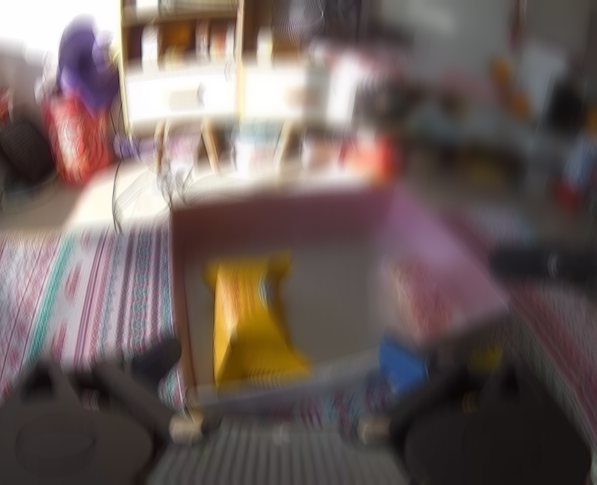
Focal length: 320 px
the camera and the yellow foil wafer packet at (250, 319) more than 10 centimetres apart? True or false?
True
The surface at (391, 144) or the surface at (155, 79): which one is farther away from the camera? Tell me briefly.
The surface at (391, 144) lies farther out.
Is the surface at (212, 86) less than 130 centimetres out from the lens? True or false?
True
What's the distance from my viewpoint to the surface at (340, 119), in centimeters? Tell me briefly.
I'd say 107.7 centimetres.
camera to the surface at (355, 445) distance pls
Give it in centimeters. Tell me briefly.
Depth: 5.0 centimetres.
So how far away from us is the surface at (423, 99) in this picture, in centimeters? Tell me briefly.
Roughly 110.9 centimetres.
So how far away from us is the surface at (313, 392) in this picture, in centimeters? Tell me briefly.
17.6 centimetres.
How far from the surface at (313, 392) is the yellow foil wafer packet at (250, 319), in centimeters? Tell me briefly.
Roughly 5.9 centimetres in a straight line.
